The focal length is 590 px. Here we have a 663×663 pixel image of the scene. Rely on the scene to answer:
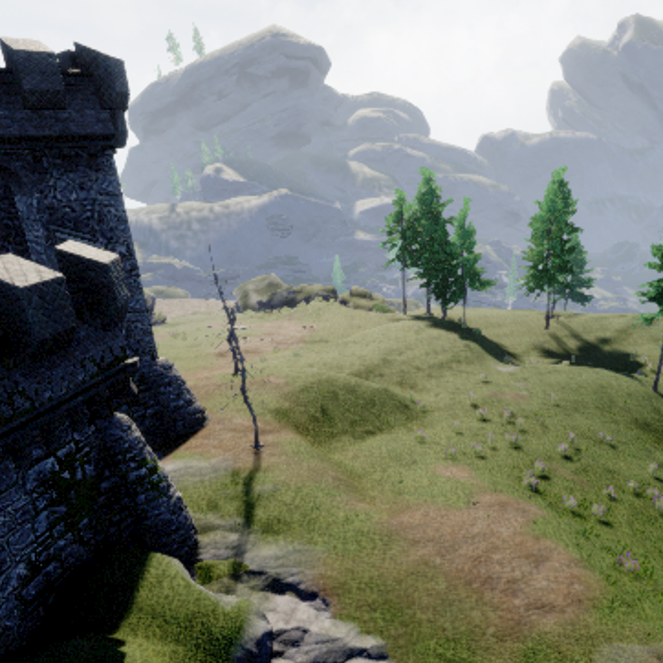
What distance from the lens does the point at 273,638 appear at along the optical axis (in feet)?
53.6

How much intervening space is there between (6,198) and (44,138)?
879 cm

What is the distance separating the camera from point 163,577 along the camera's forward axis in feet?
54.6

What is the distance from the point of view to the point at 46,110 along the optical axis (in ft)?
79.3

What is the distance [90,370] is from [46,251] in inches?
351

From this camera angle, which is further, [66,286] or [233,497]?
[233,497]

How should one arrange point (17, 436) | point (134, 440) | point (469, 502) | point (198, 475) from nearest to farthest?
point (17, 436) → point (134, 440) → point (469, 502) → point (198, 475)

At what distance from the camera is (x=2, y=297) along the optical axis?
14422 millimetres

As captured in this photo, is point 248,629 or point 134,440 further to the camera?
point 134,440

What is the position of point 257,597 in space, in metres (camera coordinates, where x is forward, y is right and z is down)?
(17.64, -2.26, 8.36)

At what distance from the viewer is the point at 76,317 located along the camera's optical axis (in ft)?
51.3

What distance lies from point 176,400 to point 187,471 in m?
4.97

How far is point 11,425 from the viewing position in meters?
14.6

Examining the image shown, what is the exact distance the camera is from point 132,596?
16133mm

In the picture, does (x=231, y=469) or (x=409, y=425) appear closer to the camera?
(x=231, y=469)

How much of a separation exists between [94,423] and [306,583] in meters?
8.04

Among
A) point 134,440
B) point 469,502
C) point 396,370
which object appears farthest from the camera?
point 396,370

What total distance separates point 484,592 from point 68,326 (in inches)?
548

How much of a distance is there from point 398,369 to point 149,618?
26651 mm

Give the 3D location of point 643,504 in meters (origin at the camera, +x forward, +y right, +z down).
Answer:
(23.81, 13.88, 7.73)

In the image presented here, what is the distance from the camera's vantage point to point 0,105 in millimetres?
23232

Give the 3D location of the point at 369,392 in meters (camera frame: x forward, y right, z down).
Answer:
(33.27, 2.27, 3.71)

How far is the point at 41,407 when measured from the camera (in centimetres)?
1543
